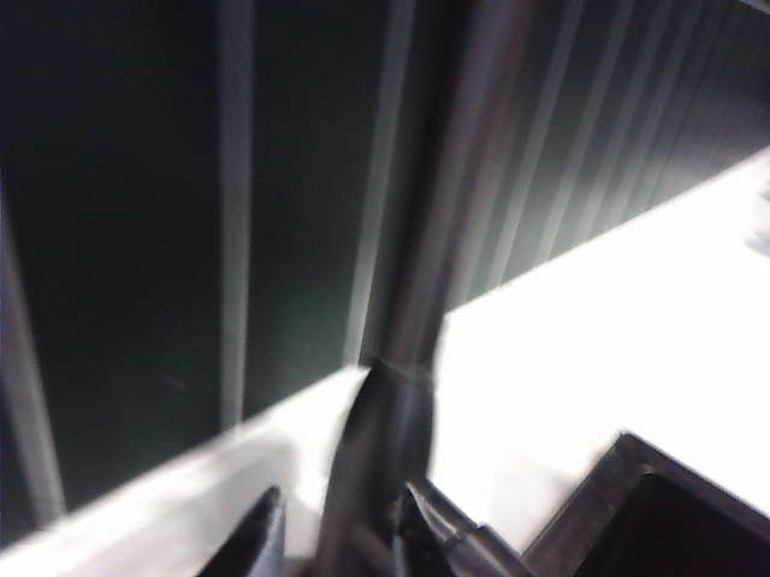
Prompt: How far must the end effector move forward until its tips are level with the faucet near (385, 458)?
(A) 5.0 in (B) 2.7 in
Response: B

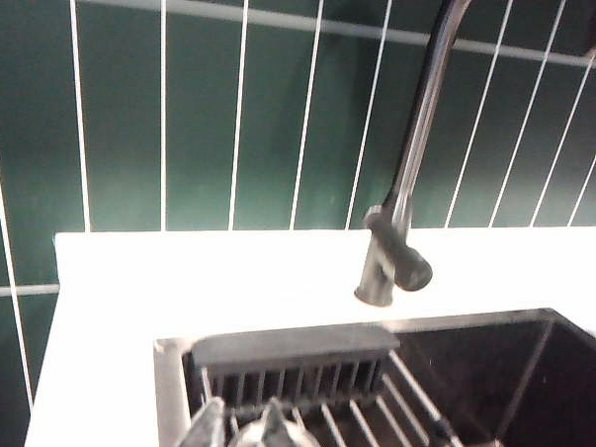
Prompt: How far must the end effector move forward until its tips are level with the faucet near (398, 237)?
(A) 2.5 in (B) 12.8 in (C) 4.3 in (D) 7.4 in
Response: B

